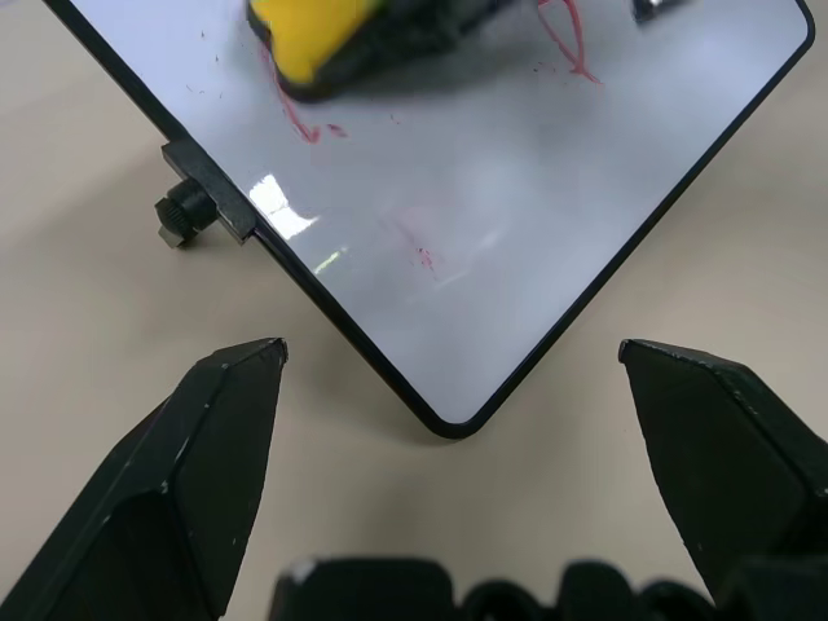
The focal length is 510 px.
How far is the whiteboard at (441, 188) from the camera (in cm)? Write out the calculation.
Real size ≈ 12.2 cm
Opposite edges: (441, 57), (441, 418)
Size in the image = 418 - 57 = 361 px
Distance from the camera = focal length * real size / size in the image = 510 * 12.2 / 361 = 17.2 cm
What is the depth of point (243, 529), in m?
0.080
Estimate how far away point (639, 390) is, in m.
0.100
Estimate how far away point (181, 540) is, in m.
0.062
